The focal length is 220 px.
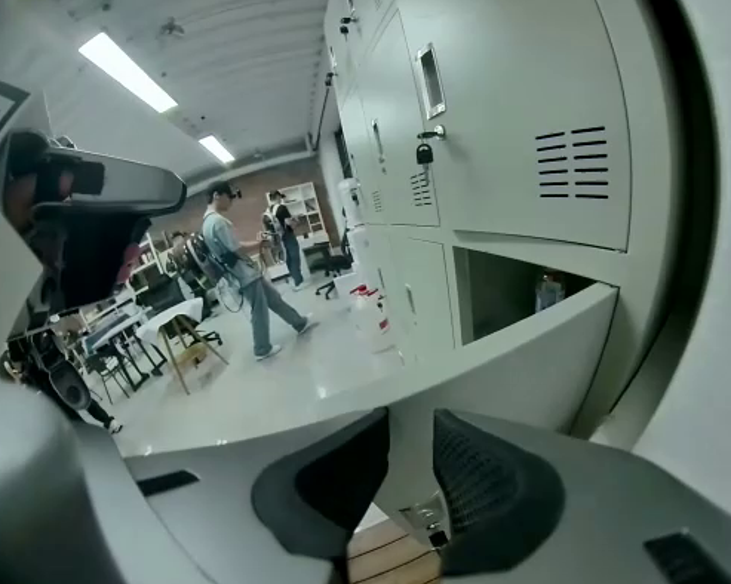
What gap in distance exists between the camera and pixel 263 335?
2.301 m

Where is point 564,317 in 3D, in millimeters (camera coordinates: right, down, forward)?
(133, 18, 115)

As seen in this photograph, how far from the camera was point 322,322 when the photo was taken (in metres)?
2.822

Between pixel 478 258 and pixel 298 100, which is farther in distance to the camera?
pixel 298 100

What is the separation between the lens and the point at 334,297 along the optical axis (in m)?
3.599

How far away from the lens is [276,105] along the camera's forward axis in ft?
9.638

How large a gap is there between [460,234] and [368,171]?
476 mm

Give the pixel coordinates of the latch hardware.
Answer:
[429,519]

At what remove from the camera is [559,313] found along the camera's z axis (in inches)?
4.70

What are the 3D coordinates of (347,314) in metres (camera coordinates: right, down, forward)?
(-0.225, 0.286, 2.821)

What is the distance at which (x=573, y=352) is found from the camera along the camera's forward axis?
0.125 meters

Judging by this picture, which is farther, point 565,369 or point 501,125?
point 501,125

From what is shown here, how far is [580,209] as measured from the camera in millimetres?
135

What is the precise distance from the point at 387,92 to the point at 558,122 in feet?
1.317

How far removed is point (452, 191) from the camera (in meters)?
0.302

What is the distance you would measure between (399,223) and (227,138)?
4.705m

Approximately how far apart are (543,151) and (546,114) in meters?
0.035

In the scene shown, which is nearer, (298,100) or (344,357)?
(344,357)
